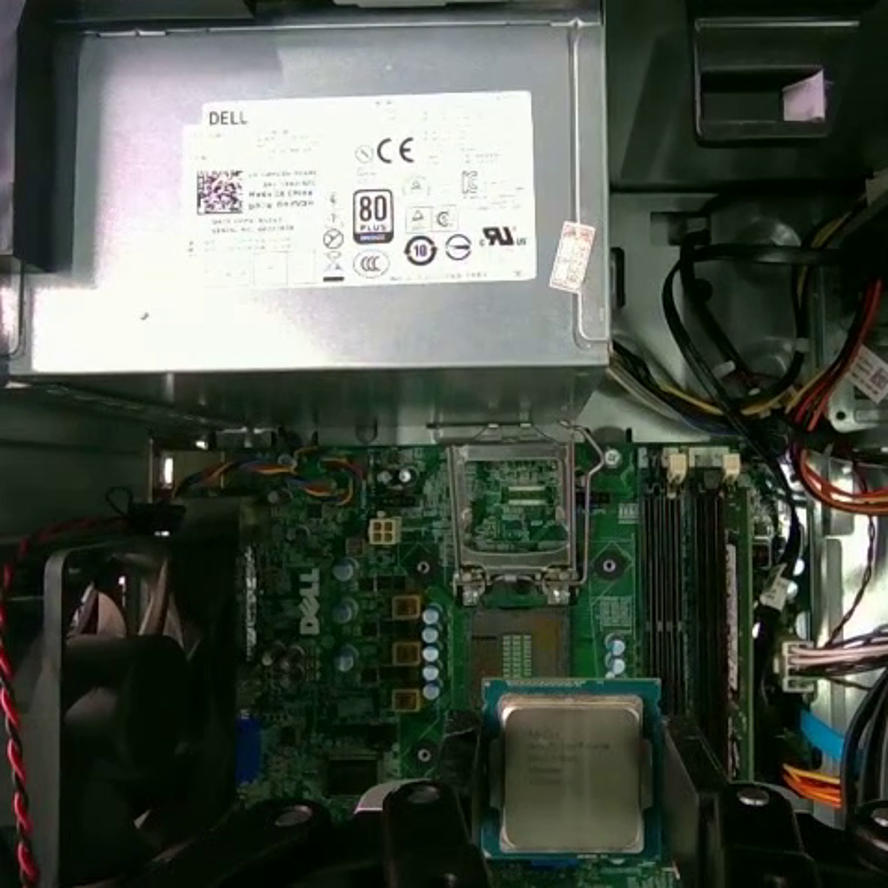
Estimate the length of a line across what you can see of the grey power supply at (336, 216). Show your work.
Physical size ≈ 12.0 cm
Edges: (60, 224), (604, 209)
Apparent size = √((604 - 60)² + (224 - 209)²) = 544 px
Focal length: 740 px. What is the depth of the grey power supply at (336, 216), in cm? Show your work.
Depth = focal length × physical size / apparent size = 740 × 12.0 / 544 = 16.3 cm
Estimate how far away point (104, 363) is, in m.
0.159
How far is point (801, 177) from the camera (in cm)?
29.5
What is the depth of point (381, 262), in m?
0.160
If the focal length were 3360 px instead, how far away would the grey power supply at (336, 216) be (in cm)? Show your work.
Depth = focal length × physical size / apparent size = 3360 × 12.0 / 544 = 74.1 cm
